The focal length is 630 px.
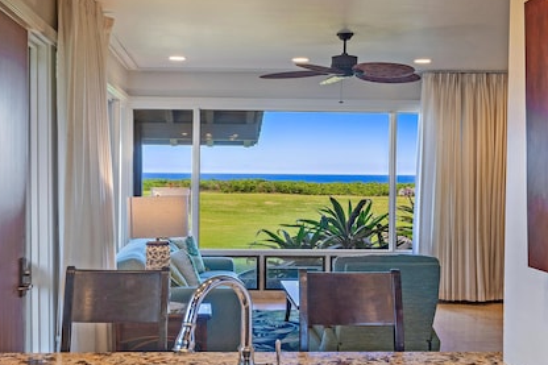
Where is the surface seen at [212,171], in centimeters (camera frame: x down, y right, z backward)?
(-12, -68, -698)

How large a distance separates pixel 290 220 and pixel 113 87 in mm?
2576

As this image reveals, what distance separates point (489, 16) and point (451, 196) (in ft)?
9.14

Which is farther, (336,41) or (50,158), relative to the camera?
(336,41)

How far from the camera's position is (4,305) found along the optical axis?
2.72m

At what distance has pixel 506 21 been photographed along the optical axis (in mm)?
4423

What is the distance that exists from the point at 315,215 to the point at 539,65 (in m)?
5.62

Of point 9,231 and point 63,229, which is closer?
point 9,231

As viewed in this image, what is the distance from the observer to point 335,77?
5.04 metres

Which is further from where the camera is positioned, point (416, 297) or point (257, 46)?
point (257, 46)

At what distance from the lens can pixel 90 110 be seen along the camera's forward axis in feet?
11.7

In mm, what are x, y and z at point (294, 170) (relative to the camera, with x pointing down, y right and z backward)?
(-135, 226, -7088)

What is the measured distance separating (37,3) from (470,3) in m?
2.55

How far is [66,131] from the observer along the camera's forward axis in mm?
3324

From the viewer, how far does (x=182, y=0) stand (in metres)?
3.84

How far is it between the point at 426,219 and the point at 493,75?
1.67 metres

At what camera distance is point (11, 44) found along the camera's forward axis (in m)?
2.71

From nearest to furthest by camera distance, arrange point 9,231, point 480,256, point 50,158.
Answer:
point 9,231 < point 50,158 < point 480,256

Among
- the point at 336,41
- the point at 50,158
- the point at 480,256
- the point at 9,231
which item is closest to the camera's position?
the point at 9,231

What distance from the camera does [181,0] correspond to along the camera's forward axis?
3840 mm

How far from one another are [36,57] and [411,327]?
2.65m

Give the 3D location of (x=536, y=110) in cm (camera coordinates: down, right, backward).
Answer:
(-18, 66, -160)

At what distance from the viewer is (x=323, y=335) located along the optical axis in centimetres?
399
